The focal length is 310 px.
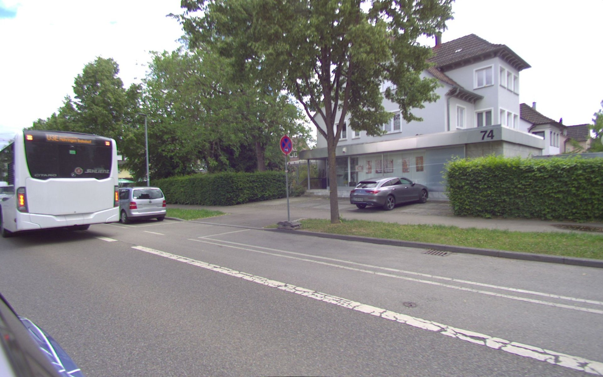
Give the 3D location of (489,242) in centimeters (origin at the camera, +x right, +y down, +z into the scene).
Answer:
(420, 115, 683)

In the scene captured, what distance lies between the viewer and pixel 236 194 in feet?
68.5

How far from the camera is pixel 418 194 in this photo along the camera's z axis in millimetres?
15149

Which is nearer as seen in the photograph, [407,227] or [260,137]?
[407,227]

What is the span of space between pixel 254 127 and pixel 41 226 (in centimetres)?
1671

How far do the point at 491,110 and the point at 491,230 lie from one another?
15527mm

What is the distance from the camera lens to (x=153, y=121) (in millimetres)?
30751

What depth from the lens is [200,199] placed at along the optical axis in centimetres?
2268

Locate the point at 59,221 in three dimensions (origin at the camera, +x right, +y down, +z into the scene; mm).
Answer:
(-6124, 856, 8101)

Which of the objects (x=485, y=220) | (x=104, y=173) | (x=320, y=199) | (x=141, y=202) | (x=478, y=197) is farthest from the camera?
(x=320, y=199)

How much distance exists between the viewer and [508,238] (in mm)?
7055

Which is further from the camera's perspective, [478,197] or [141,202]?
[141,202]

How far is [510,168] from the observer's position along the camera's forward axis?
32.7ft

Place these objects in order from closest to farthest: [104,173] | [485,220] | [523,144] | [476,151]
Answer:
1. [104,173]
2. [485,220]
3. [476,151]
4. [523,144]

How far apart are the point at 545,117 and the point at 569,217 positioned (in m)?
25.8

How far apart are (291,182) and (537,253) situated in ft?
65.7

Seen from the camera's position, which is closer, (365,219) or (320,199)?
(365,219)

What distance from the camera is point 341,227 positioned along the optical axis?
9432mm

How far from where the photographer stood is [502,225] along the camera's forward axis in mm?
9089

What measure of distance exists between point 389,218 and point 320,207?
217 inches

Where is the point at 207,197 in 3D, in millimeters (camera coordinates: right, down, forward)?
(-6238, 691, 21972)

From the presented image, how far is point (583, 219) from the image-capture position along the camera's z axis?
29.5 ft

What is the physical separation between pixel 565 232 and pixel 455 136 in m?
8.67
